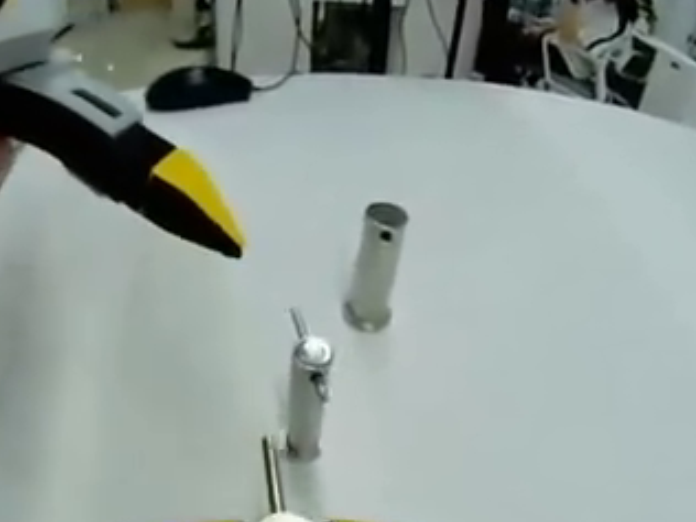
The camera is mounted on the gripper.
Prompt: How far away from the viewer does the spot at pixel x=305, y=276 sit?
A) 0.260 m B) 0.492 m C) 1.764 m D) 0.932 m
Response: A) 0.260 m

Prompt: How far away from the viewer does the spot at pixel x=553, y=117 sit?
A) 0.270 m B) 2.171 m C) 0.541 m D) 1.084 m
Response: C) 0.541 m

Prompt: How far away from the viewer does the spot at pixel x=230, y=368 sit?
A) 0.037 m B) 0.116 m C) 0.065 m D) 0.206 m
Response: D) 0.206 m

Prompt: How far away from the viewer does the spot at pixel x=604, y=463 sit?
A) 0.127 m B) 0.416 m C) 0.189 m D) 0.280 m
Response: C) 0.189 m

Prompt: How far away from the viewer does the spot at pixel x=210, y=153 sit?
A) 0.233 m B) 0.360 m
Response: B) 0.360 m

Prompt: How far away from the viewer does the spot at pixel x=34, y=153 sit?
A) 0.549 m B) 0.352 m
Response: B) 0.352 m

